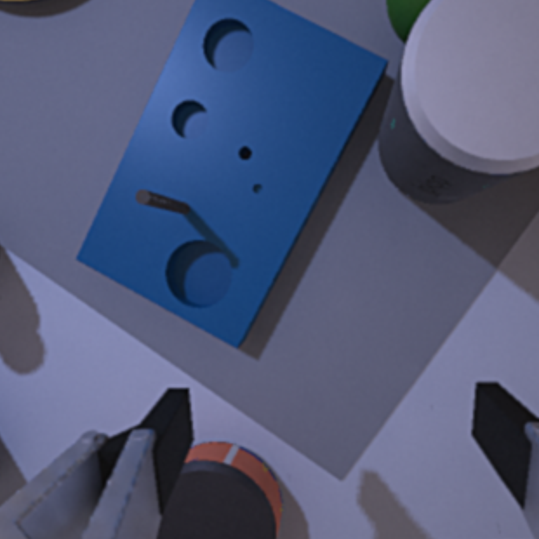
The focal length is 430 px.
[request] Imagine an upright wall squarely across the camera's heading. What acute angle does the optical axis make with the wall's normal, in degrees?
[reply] 80
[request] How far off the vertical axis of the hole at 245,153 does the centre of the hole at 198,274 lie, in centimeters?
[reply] 8
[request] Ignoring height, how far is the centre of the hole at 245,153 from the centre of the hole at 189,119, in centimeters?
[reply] 4
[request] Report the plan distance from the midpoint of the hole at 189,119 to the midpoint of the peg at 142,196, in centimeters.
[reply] 5
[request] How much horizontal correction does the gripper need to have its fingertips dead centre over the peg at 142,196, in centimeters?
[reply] 13
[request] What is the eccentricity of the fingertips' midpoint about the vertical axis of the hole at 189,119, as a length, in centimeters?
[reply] 16
